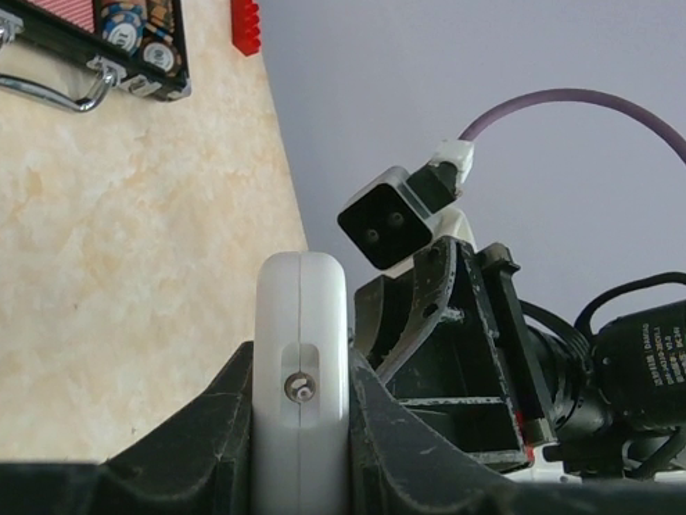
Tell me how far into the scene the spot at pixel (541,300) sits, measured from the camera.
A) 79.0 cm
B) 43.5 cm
A) 79.0 cm
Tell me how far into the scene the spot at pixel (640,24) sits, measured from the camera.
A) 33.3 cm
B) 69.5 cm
B) 69.5 cm
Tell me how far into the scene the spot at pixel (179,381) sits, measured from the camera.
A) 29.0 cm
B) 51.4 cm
B) 51.4 cm
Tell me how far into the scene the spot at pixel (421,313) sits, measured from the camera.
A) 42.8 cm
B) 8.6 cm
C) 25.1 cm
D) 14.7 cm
C) 25.1 cm
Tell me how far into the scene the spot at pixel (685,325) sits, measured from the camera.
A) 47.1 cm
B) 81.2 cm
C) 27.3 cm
C) 27.3 cm
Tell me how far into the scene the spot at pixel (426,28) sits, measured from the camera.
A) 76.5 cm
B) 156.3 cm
A) 76.5 cm
